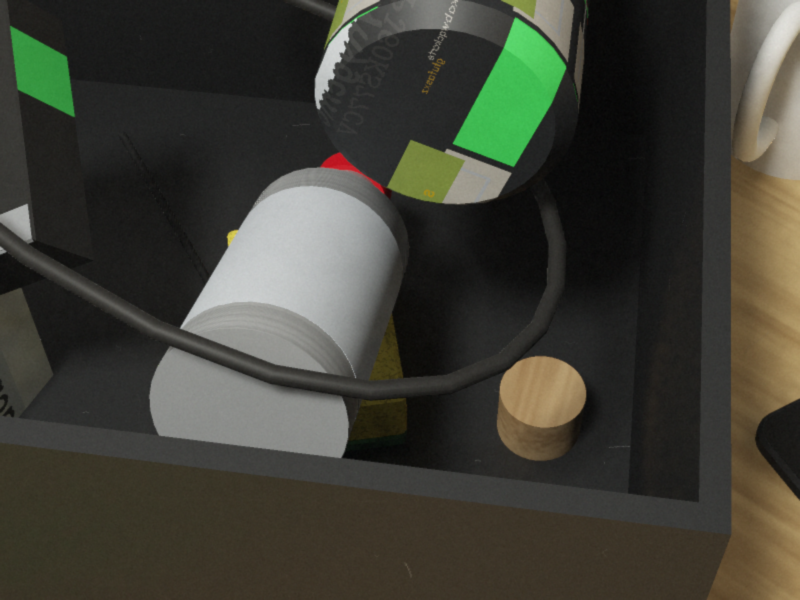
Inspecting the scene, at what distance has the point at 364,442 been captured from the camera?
1.636 ft

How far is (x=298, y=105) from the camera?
62.2 cm

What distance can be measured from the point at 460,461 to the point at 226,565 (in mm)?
171

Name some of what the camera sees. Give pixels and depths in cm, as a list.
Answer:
- mug (784, 93): 56.0 cm

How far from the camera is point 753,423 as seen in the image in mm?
516

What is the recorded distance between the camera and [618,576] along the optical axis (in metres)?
0.320

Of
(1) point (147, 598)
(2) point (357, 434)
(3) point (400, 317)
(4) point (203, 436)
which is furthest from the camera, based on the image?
(3) point (400, 317)

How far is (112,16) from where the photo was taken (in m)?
0.600

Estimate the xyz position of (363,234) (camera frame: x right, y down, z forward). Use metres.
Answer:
(-0.012, -0.021, 0.440)

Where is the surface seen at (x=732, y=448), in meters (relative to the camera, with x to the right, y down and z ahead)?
(0.125, 0.056, 0.509)

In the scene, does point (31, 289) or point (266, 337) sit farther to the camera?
point (31, 289)

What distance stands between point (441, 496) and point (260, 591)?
0.077m

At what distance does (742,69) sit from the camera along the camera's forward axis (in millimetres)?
571

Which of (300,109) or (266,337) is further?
(300,109)

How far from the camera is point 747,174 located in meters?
0.596

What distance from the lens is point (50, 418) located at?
1.697 ft

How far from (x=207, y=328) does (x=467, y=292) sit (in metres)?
0.193

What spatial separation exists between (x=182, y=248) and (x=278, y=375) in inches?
8.31
